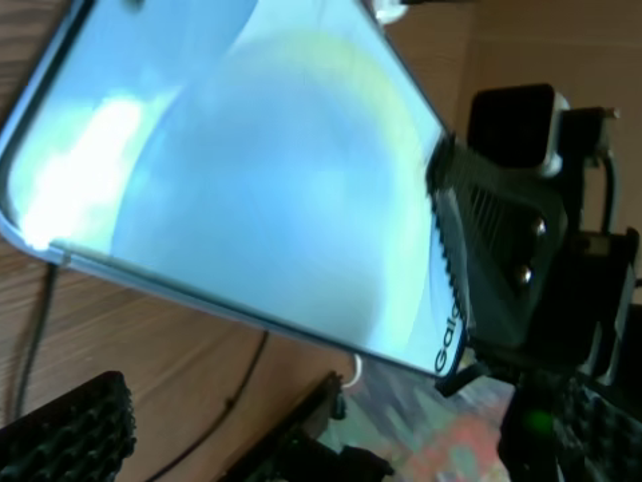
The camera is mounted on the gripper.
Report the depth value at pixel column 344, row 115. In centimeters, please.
9.8 centimeters
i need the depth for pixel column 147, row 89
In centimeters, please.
6.3 centimeters
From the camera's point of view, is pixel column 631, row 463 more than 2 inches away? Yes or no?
yes
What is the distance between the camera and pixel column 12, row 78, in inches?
9.5 inches
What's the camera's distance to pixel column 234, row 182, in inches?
3.1 inches
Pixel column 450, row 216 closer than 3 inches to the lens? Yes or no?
no
